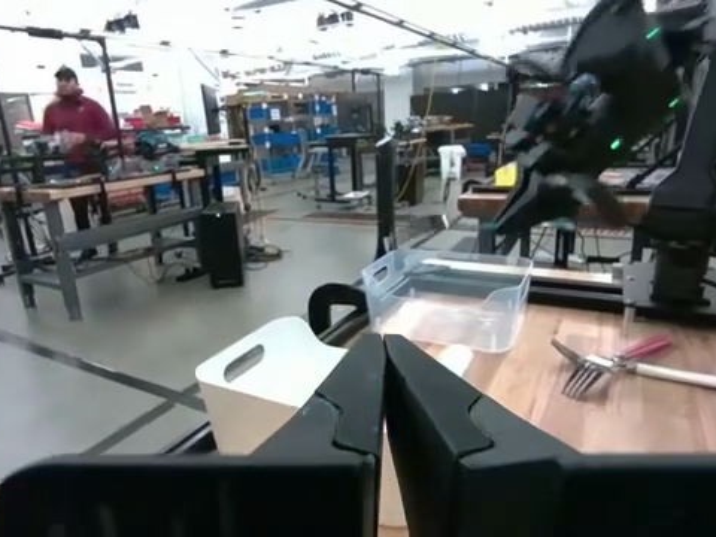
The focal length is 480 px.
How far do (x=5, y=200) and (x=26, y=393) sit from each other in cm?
160.3

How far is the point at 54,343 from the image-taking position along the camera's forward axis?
2744mm

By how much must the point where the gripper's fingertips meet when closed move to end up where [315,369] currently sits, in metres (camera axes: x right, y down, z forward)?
(-0.049, 0.081, 0.372)

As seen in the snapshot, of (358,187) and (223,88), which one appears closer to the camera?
(223,88)

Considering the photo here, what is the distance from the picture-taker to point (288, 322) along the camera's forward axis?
0.481 metres

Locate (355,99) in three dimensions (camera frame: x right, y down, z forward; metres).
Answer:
(-0.031, -1.974, 5.647)

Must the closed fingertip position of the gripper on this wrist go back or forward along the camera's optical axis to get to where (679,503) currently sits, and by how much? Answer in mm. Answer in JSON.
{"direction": "back", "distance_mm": 73}

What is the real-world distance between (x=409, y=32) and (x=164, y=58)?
2700mm

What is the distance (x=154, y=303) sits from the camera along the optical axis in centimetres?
336.2

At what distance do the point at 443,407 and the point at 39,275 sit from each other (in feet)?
13.183

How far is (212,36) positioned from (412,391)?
613.5 centimetres

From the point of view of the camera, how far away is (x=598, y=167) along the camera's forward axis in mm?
467

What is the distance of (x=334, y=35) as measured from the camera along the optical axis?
543.9cm

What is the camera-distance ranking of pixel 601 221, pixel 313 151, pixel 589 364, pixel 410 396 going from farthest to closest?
1. pixel 313 151
2. pixel 589 364
3. pixel 601 221
4. pixel 410 396

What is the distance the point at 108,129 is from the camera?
3.646 meters

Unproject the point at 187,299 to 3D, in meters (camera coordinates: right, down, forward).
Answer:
(-1.219, 0.218, 3.401)

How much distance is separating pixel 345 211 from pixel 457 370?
5.673 m

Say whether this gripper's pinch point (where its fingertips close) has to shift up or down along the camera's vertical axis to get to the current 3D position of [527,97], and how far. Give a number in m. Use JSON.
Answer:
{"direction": "up", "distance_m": 0.184}

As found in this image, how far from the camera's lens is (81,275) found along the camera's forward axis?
338.7 cm

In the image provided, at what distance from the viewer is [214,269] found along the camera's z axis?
12.162ft

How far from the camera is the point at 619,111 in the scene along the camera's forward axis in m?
0.439

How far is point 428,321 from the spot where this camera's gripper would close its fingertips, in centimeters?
49.3

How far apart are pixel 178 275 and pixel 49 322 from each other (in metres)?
1.088

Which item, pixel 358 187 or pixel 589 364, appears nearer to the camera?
pixel 589 364

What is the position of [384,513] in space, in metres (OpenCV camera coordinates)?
(0.018, 0.167, 0.327)

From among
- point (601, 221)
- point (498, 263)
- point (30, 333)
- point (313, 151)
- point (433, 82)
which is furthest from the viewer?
point (313, 151)

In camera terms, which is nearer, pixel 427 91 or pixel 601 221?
pixel 601 221
